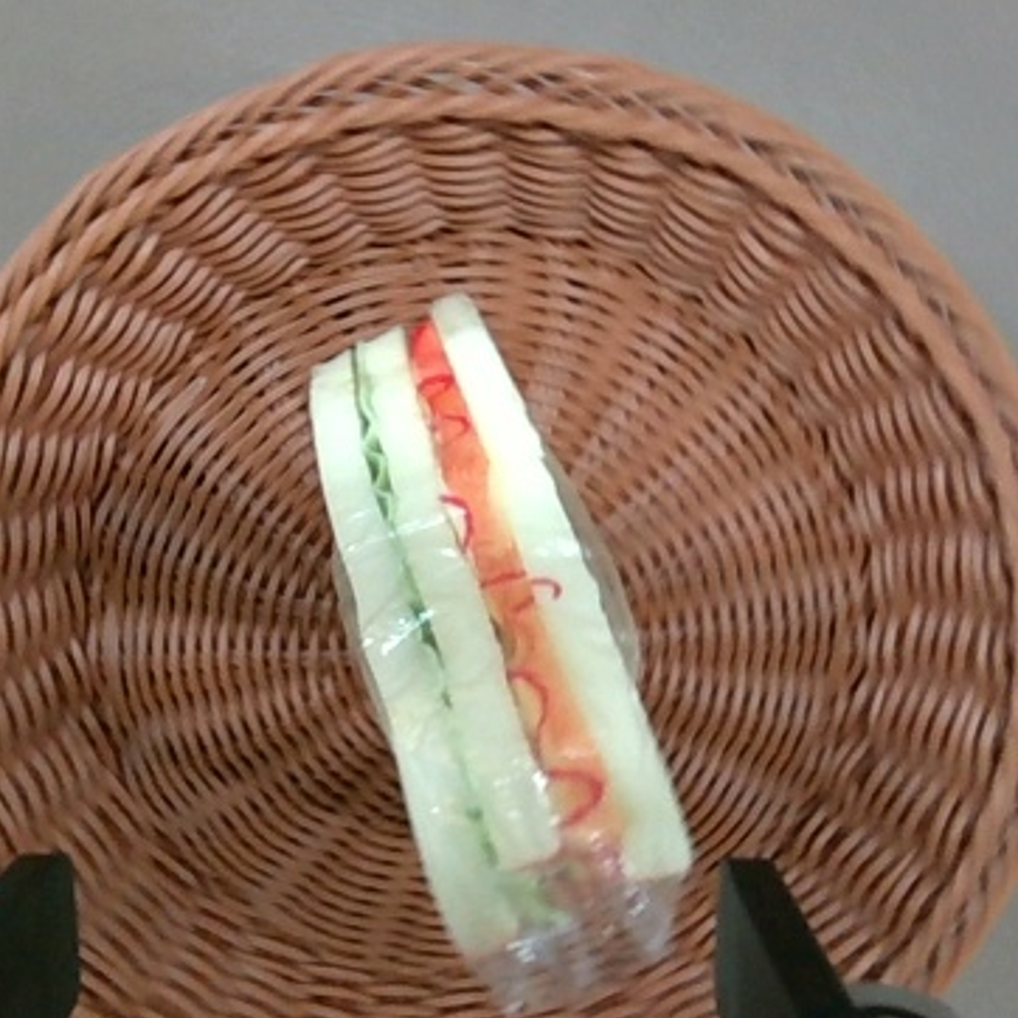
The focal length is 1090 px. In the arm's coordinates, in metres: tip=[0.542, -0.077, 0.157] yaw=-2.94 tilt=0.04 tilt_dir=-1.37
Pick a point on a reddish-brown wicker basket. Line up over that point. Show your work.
Reddish-brown wicker basket: at (142, 544)
Spot straight below the gripper: (419, 779)
Error right in the image ≈ -0.082 m
Error up in the image ≈ 0.030 m
Image right, in the arm's axes = (cos(yaw), sin(yaw)) = (cos(-2.94), sin(-2.94)) = (-0.980, -0.200)
Image up, in the arm's axes = (-sin(yaw), cos(yaw)) = (0.200, -0.980)
Move = error right × image right + error up × image up = -0.082 × (-0.980, -0.200) + 0.030 × (0.200, -0.980) = (0.086, -0.013) m
Goal = tip + move = (0.542, -0.077) + (0.086, -0.013) = (0.628, -0.090) m
Length of the move = √(0.086² + (-0.013)²) = 0.087 m
Lined up already (within 0.02 m)? 0.087 ≥ 0.02, so no
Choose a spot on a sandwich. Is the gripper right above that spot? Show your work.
Sandwich: at (479, 622)
Spot straight below the gripper: (419, 779)
Error right in the image ≈ 0.012 m
Error up in the image ≈ 0.027 m
Image right, in the arm's axes = (cos(yaw), sin(yaw)) = (cos(-2.94), sin(-2.94)) = (-0.980, -0.200)
Image up, in the arm's axes = (-sin(yaw), cos(yaw)) = (0.200, -0.980)
Move = error right × image right + error up × image up = 0.012 × (-0.980, -0.200) + 0.027 × (0.200, -0.980) = (-0.006, -0.029) m
Goal = tip + move = (0.542, -0.077) + (-0.006, -0.029) = (0.536, -0.106) m
Length of the move = √((-0.006)² + (-0.029)²) = 0.030 m
Lined up (within 0.02 m)? 0.030 ≥ 0.02, so no
